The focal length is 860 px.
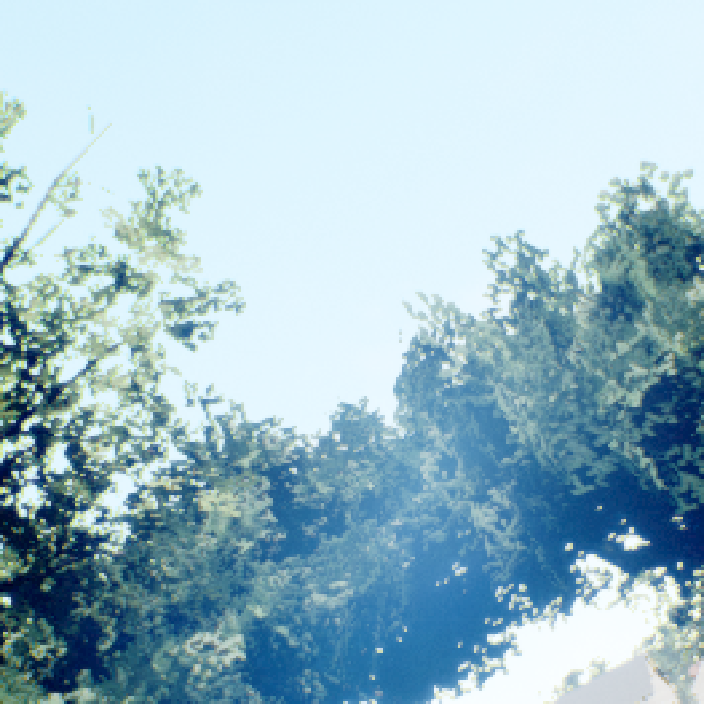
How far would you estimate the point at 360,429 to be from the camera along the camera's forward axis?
6141cm

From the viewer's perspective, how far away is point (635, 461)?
1171 inches

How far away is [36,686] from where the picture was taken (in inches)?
1581

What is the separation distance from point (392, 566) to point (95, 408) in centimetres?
2334

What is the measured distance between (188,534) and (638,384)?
27.7m

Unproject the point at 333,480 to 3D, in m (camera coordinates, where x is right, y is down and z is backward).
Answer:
(-1.00, 8.30, -52.54)

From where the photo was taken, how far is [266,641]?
136ft

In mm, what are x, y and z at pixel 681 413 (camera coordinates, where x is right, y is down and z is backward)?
(11345, 2259, -28457)

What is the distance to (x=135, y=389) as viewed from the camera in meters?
23.3

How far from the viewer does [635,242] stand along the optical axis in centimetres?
4178

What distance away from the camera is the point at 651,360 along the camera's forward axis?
2847cm

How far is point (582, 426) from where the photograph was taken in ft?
104

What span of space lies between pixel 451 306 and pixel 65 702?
23682 mm

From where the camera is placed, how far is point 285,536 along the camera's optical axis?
52.0 meters

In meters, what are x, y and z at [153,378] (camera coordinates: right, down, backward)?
(-5.64, 1.03, -25.68)
